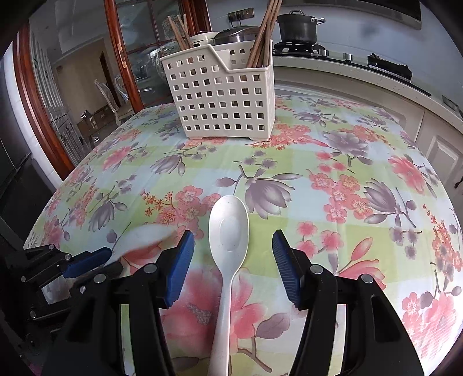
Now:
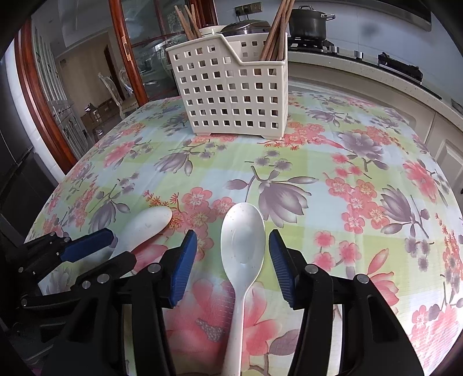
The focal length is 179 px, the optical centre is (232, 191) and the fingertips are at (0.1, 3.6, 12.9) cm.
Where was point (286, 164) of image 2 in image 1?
[272, 162]
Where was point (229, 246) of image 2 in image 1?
[216, 235]
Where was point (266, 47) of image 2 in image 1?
[252, 55]
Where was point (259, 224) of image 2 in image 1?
[244, 214]
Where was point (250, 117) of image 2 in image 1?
[238, 121]
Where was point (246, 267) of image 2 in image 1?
[232, 254]
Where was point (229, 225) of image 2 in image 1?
[216, 216]
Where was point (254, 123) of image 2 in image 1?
[242, 126]
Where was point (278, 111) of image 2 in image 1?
[264, 114]
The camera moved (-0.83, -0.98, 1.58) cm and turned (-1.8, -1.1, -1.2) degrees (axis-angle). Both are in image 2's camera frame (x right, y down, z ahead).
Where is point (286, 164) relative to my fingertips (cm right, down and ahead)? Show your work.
In image 1: (272, 162)
Lens distortion: small
Corrected for the turn = (272, 162) rotated by (1.8, 1.1, 1.2) degrees = (277, 157)
Shift in x = 277 - 286 = -9 px, too small to triangulate
Depth ≈ 20.0 cm
Right of the camera ≈ 6.3 cm
Down from the camera ≈ -3.2 cm
From the fingertips = (right, down, depth) - fingertips = (6.3, -3.2, 20.0) - (0.1, 3.6, 12.9) = (6.2, -6.8, 7.1) cm
Between the fingers? no
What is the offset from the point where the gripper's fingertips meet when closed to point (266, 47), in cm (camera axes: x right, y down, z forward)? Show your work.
In image 1: (252, 55)
Lens distortion: too large to triangulate
Depth ≈ 17.6 cm
Right of the camera ≈ 4.5 cm
Down from the camera ≈ -18.9 cm
From the fingertips = (right, down, depth) - fingertips = (4.5, -18.9, 17.6) - (0.1, 3.6, 12.9) = (4.4, -22.5, 4.7) cm
Between the fingers? no
